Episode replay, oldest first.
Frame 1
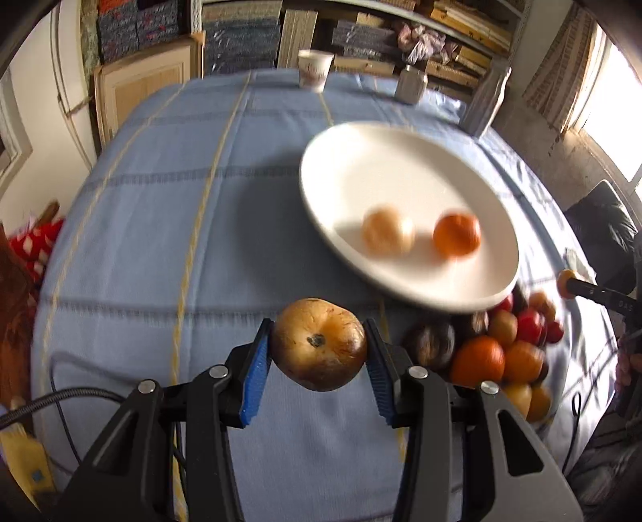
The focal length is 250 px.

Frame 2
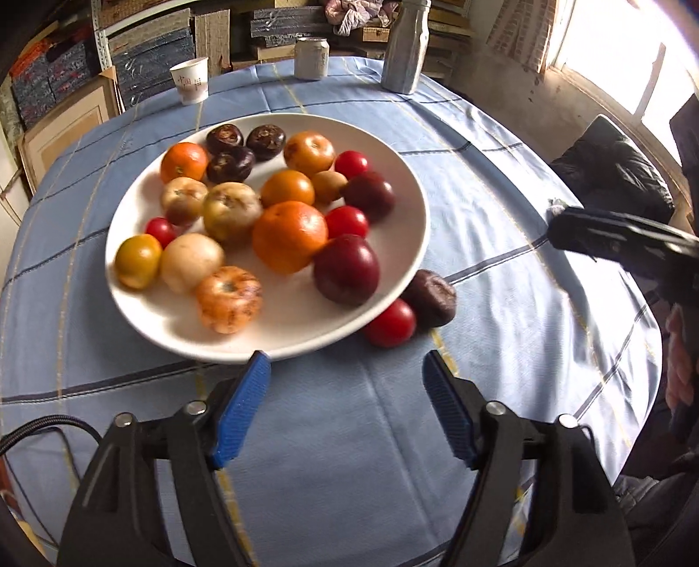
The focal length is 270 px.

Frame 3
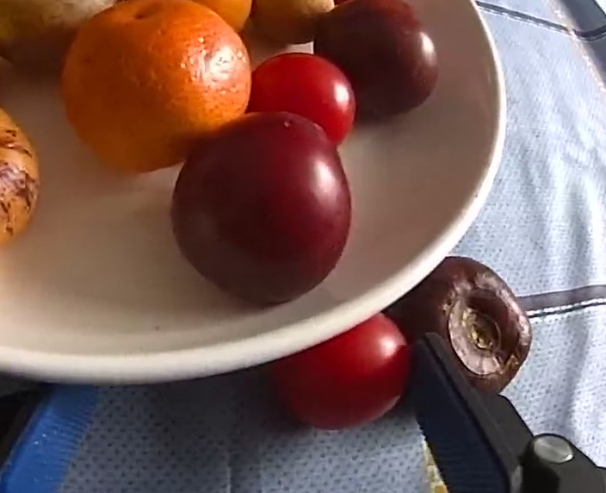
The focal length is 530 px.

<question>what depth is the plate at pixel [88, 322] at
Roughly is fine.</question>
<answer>~4 inches.</answer>
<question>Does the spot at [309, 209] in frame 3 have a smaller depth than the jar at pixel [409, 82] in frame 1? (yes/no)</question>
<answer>Yes.</answer>
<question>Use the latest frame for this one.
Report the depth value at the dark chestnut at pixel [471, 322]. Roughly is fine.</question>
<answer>~5 inches.</answer>
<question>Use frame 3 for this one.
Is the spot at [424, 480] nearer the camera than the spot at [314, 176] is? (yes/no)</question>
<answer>No.</answer>
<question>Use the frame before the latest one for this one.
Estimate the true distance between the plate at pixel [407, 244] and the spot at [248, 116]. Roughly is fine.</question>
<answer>~9 inches.</answer>
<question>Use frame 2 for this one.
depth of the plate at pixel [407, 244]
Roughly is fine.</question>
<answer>~7 inches.</answer>
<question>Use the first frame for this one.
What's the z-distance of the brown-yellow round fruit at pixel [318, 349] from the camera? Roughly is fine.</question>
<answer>~4 inches.</answer>
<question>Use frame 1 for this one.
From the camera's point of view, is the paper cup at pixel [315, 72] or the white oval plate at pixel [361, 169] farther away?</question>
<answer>The paper cup.</answer>
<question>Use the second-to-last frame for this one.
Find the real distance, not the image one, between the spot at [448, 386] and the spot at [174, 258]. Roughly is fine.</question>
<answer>~6 inches.</answer>
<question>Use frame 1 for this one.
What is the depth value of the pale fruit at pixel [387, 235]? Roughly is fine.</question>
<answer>~7 inches.</answer>
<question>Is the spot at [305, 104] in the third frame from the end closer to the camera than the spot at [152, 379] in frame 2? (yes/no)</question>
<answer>No.</answer>
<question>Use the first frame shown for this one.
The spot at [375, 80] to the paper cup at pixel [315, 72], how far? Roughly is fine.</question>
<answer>~9 inches.</answer>
